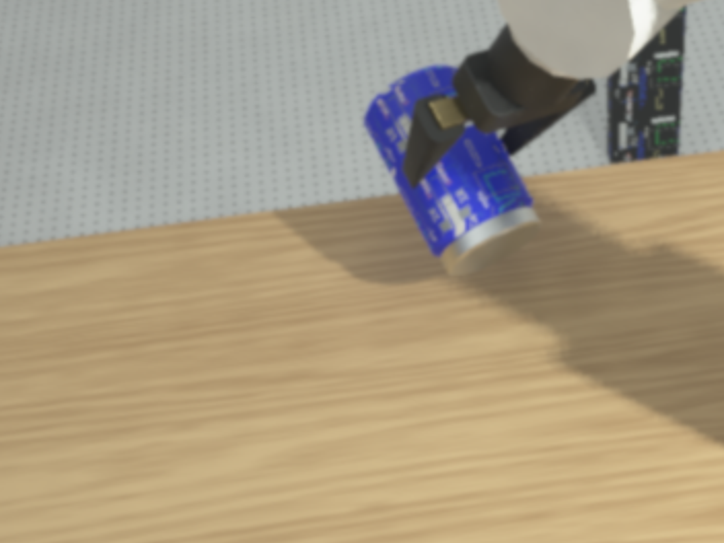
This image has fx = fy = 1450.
Out of the spot at (x=527, y=11) and the jar at (x=461, y=186), the one further from the camera is the jar at (x=461, y=186).
The Euclidean distance from the spot at (x=706, y=414) to the jar at (x=461, y=186) measures 0.23 m.
The spot at (x=110, y=500) appears at a camera distance of 1.01 m.
